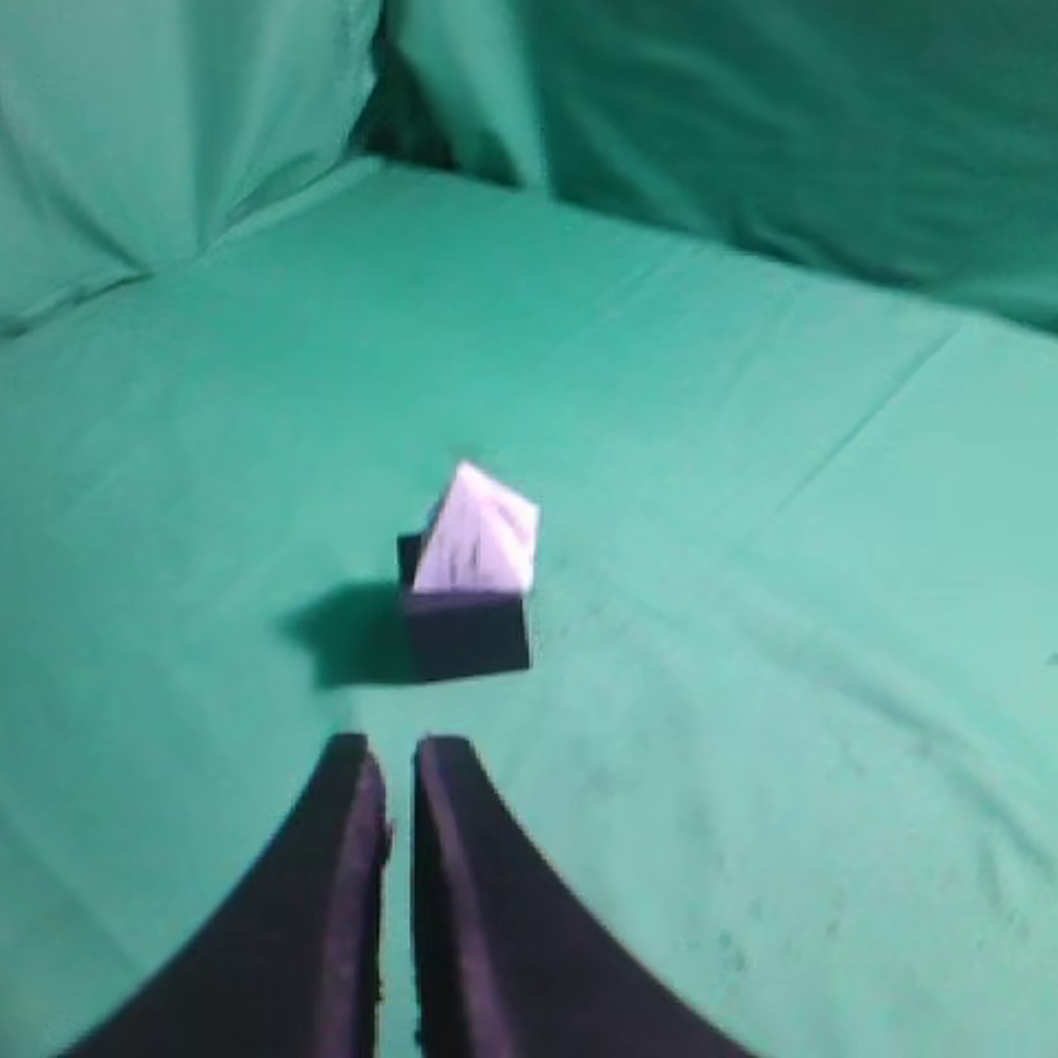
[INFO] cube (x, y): 466,631
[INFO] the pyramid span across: 5.4 centimetres
